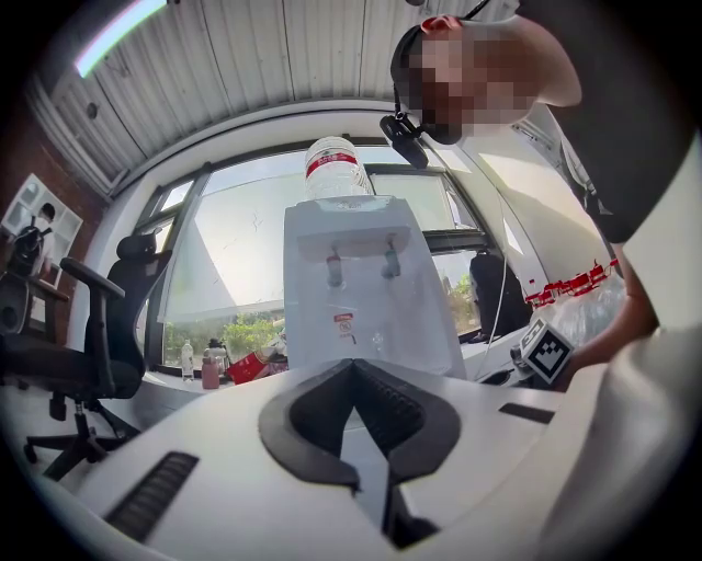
**Question:** Please compute the straight-line distance between the surface at (391,278) and the surface at (420,339). I need it in cm.
**Answer:** 12.7

**Question:** Let me know whether the surface at (462,315) is farther from the camera than 210 cm. Yes or no?
**Answer:** no

**Question:** What is the depth value of the surface at (391,278) (cm)?
**Answer:** 32.2

**Question:** Is distance camera to the surface at (215,249) smaller than 70 cm? Yes or no?
**Answer:** no

**Question:** Say whether the surface at (455,179) is located less than 200 cm from the camera that shot this. Yes or no?
**Answer:** yes

